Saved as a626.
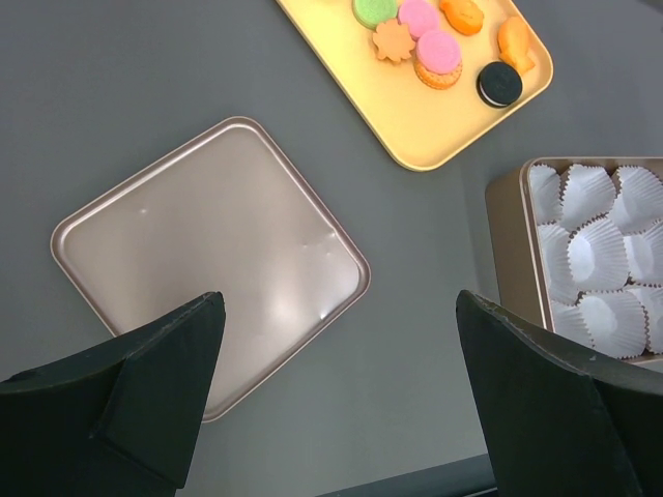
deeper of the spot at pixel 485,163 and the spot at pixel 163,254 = the spot at pixel 485,163
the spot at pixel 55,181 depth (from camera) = 306 millimetres
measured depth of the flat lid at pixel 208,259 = 323 millimetres
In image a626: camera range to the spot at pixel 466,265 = 377 millimetres
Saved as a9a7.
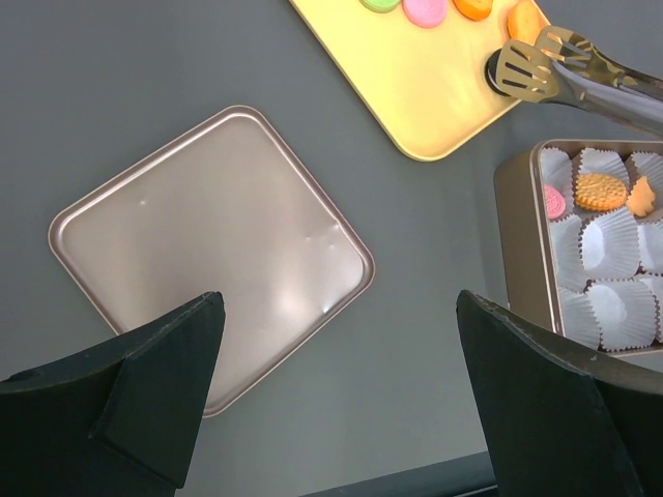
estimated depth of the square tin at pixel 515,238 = 356 millimetres
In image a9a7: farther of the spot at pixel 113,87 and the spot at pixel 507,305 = the spot at pixel 507,305
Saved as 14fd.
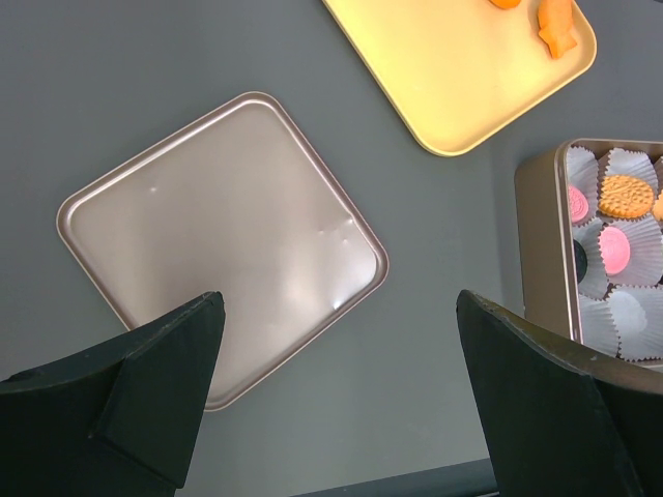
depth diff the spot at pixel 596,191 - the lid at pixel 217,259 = 47 millimetres
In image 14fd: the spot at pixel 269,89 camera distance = 331 millimetres
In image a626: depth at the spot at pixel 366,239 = 358 millimetres
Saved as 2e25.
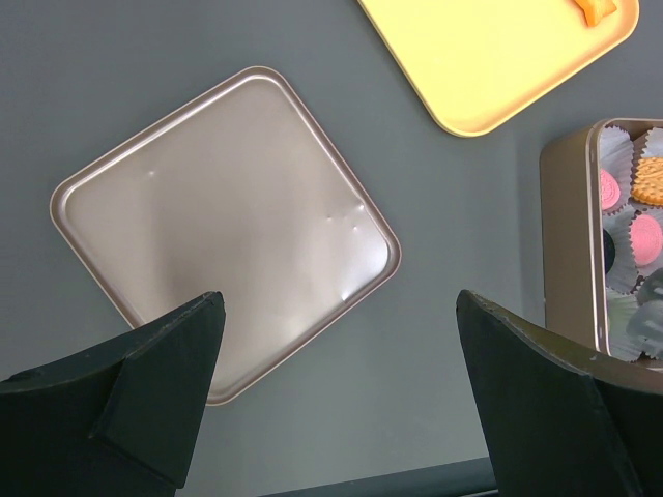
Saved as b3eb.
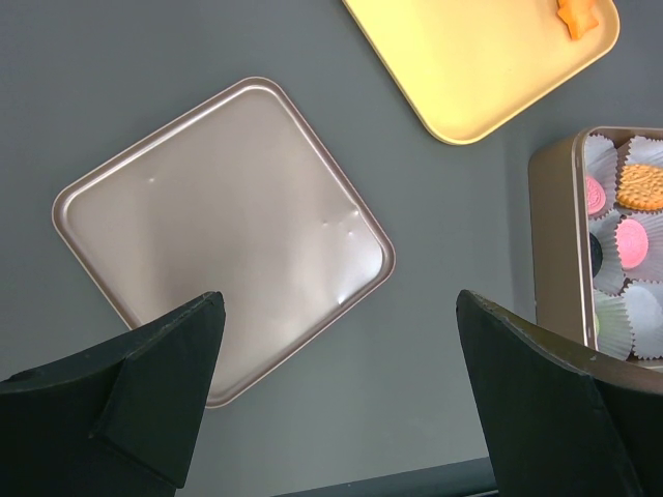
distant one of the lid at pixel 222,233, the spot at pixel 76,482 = the lid at pixel 222,233
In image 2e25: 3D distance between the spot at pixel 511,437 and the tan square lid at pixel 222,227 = 239 millimetres
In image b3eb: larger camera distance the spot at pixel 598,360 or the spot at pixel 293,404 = the spot at pixel 293,404
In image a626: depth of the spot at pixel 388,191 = 369 millimetres
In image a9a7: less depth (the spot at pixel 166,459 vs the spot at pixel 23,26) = the spot at pixel 166,459
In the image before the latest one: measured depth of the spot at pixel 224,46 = 298 millimetres
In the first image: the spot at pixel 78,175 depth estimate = 310 millimetres
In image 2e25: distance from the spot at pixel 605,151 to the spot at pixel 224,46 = 317 millimetres
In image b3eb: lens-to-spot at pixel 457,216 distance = 337 millimetres
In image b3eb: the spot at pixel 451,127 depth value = 339 millimetres
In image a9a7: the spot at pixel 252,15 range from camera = 353 millimetres
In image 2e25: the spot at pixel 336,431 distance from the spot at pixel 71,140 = 284 millimetres
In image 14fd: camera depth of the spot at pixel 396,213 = 343 millimetres
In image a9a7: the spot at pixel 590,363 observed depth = 80 millimetres
